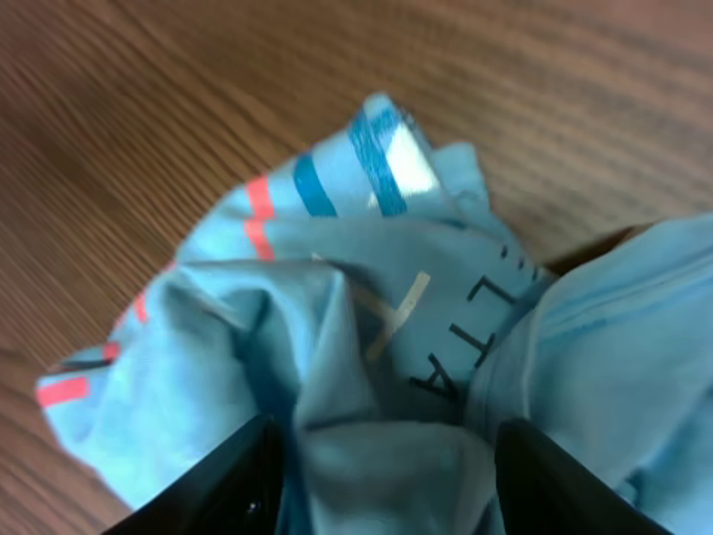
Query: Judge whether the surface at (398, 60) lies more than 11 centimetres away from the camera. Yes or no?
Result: Yes
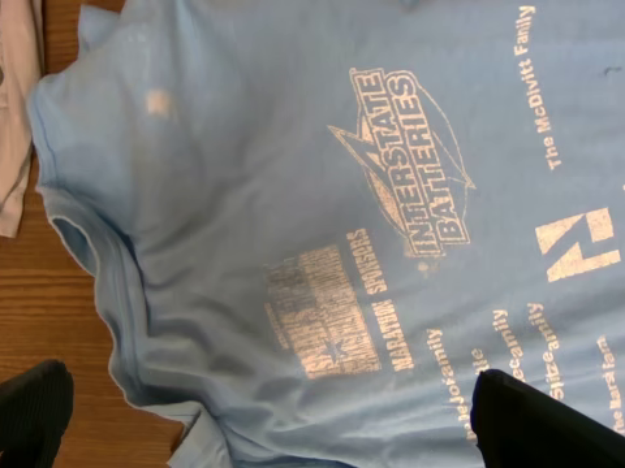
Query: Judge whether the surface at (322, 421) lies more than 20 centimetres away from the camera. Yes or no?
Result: Yes
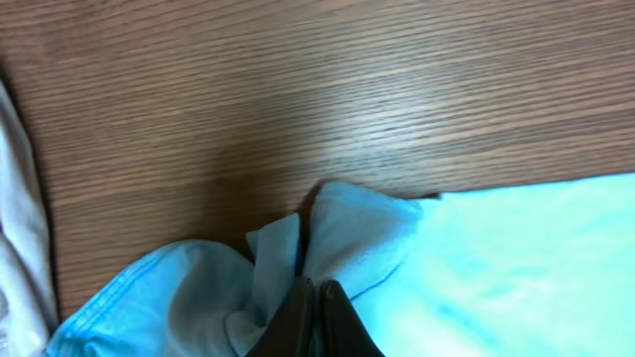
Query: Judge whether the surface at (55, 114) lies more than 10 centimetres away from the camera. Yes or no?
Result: Yes
